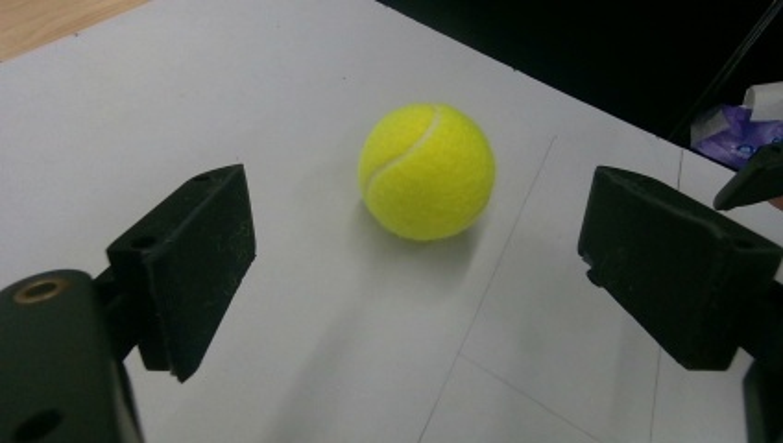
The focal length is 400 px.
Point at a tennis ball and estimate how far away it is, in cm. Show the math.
Position in the image: (427, 161)
Edge pixels: (426, 104), (426, 239)
Size in the image = 239 − 104 = 135 px
Physical size ≈ 6.1 cm
Distance = focal length × physical size ÷ size in the image = 400 × 6.1 ÷ 135 = 18.1 cm
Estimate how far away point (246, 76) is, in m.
0.265
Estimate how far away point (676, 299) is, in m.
0.063
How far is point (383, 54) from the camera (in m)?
0.314
